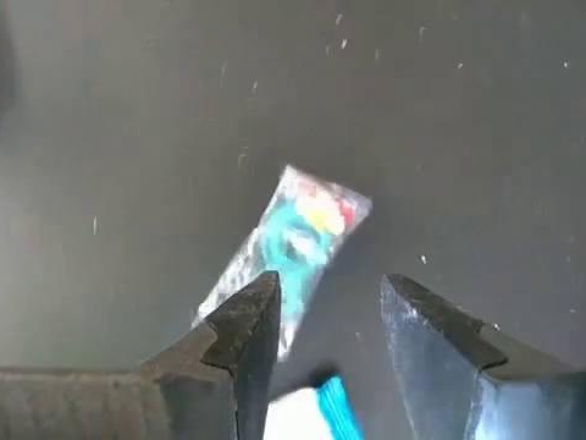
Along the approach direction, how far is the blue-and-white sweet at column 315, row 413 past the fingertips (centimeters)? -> 2.2 cm.
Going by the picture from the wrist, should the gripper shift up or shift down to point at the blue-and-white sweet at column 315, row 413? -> Down.
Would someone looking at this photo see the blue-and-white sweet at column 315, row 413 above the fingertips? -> No.
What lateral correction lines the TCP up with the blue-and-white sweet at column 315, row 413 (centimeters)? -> Left: 0.4 cm.
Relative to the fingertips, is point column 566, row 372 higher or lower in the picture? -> Lower.
